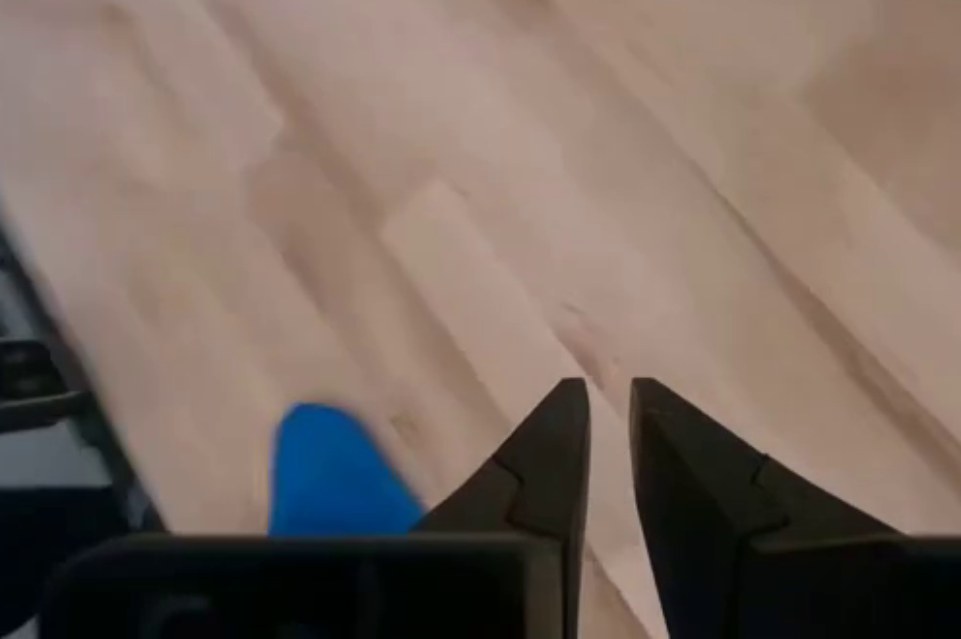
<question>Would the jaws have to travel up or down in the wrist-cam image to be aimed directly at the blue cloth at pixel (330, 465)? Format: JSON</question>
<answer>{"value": "down"}</answer>
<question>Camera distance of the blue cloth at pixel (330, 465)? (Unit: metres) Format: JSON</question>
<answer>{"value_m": 0.303}</answer>
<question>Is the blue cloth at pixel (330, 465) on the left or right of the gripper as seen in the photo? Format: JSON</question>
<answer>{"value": "left"}</answer>
